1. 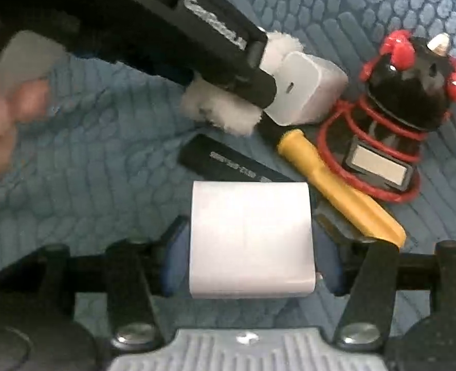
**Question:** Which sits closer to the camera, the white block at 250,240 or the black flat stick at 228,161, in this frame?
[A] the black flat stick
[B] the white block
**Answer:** [B] the white block

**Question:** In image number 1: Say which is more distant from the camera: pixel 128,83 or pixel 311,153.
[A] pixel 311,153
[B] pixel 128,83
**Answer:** [B] pixel 128,83

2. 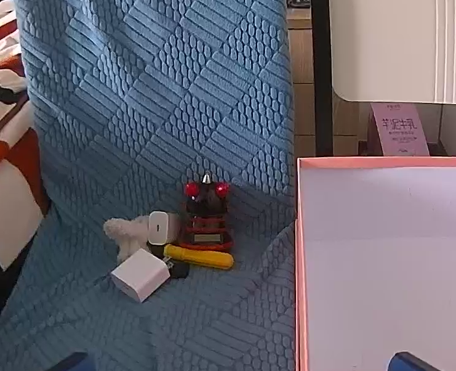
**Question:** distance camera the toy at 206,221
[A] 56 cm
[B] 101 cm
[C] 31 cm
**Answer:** [A] 56 cm

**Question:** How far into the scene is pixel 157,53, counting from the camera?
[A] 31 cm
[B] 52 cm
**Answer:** [B] 52 cm

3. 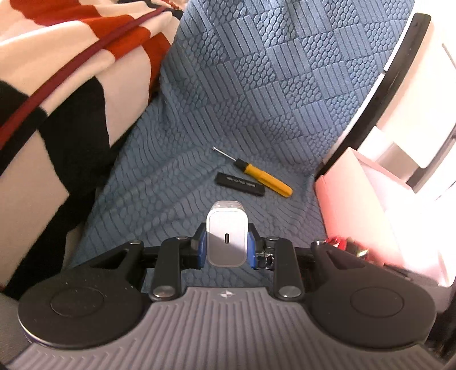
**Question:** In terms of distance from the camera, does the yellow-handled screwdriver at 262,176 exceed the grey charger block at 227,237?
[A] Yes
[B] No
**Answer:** [A] Yes

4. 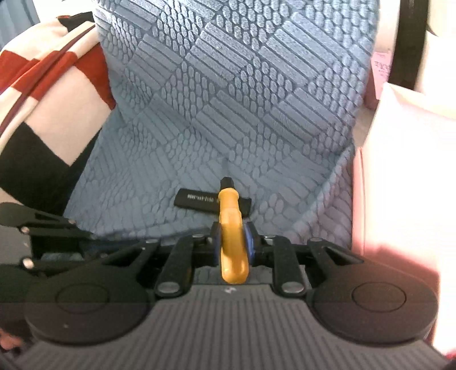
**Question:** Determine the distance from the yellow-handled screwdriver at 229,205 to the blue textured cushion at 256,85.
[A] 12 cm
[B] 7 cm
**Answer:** [A] 12 cm

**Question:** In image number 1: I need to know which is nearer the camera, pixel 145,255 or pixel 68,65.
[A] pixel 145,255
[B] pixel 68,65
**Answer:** [A] pixel 145,255

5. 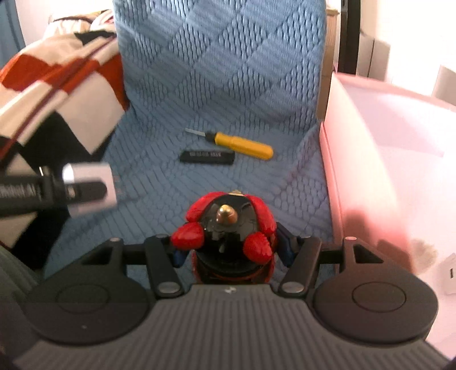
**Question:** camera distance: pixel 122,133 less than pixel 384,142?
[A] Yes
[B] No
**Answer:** [B] No

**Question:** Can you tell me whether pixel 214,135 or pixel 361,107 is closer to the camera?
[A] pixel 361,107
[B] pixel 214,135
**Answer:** [A] pixel 361,107

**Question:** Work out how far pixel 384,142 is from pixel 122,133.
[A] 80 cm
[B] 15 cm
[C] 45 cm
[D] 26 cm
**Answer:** [C] 45 cm

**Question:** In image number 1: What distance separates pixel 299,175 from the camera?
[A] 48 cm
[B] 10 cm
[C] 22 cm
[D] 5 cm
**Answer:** [C] 22 cm

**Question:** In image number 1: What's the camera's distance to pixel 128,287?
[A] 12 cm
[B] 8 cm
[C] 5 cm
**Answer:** [B] 8 cm

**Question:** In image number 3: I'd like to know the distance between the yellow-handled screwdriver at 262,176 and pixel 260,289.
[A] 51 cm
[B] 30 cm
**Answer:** [B] 30 cm

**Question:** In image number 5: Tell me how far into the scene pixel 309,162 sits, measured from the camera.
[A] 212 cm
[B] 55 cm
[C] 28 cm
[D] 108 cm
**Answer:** [C] 28 cm

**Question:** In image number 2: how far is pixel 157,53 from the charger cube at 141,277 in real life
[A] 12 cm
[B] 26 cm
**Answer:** [B] 26 cm

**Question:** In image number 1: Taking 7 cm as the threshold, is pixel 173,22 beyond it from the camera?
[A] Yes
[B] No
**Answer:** [A] Yes

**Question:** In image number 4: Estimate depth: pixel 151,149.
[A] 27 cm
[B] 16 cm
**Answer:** [A] 27 cm

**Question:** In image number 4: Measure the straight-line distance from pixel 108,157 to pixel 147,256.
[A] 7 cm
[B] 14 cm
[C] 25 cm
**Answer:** [C] 25 cm

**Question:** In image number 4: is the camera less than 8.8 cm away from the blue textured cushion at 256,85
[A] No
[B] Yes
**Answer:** [A] No

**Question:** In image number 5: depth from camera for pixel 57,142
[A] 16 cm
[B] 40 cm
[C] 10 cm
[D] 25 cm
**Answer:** [D] 25 cm

